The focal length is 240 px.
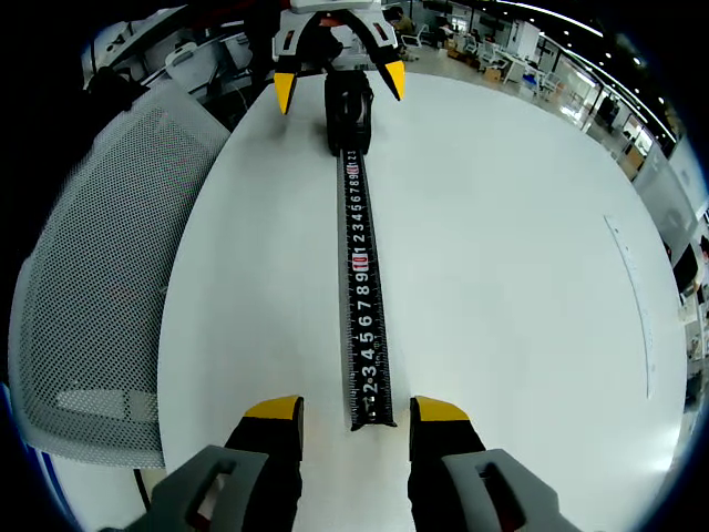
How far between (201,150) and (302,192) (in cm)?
21.2

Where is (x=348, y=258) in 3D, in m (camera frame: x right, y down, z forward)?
(-0.006, -0.016, 0.156)

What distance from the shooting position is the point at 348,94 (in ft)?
0.566

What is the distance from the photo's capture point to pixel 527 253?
16.5 centimetres

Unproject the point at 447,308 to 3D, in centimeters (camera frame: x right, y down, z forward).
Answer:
(6.1, 1.8, 15.2)

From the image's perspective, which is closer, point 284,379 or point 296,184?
point 284,379

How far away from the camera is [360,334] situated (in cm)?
13.5

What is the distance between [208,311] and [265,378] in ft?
0.232

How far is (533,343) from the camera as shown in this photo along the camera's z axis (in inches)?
5.41

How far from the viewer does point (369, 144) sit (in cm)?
21.0

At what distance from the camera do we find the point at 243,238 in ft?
0.589

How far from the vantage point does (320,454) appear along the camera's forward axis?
0.118 meters

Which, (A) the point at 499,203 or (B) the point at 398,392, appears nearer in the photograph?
(B) the point at 398,392

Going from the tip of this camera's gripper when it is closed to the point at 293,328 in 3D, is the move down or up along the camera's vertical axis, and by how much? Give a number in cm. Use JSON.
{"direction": "up", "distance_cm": 3.1}

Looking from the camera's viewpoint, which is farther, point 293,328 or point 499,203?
point 499,203

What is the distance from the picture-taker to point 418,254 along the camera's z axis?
0.167 m

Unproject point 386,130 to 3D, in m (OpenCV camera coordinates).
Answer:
(0.033, -0.177, 0.230)

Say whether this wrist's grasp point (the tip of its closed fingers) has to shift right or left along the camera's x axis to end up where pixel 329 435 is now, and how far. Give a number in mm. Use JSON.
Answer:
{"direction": "left", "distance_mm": 21}

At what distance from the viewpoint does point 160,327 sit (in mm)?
171

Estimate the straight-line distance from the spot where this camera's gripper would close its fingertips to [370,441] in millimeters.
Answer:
37

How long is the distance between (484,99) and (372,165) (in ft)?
1.059

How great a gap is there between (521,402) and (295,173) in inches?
10.85

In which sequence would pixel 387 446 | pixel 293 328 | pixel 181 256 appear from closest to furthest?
1. pixel 387 446
2. pixel 293 328
3. pixel 181 256

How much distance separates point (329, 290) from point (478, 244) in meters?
0.122

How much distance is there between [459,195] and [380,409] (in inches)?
7.24

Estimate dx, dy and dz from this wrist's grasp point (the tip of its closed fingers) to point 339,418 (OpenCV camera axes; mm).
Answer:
(-15, 22, 2)

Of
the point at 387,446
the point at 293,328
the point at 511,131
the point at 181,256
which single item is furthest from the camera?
the point at 511,131
